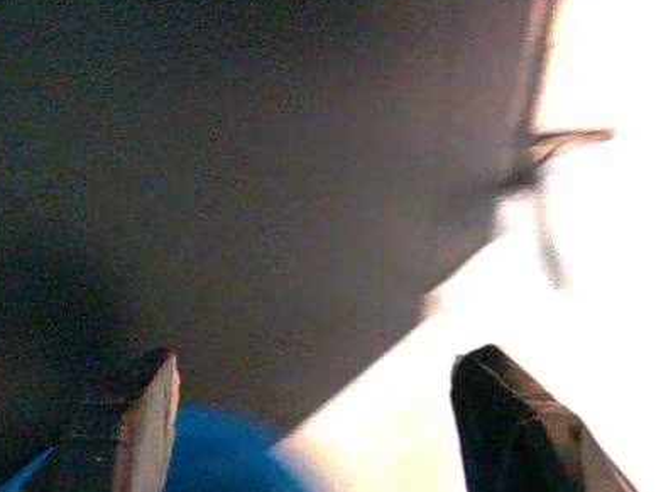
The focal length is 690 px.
[request] Judging from the image, how far is the spot at (406, 281) from the spot at (626, 303)? (in meters)
[reply] Roughly 0.268 m
[request] closer to camera: the spot at (528, 195) or the spot at (153, 372)?
[reply] The spot at (153, 372)
[request] How far does the camera sit from the spot at (519, 191)? (in meters)
[reply] Roughly 0.900 m
[request] Can you tell me which is farther away, the spot at (540, 470) or the spot at (406, 281)?
[reply] The spot at (406, 281)
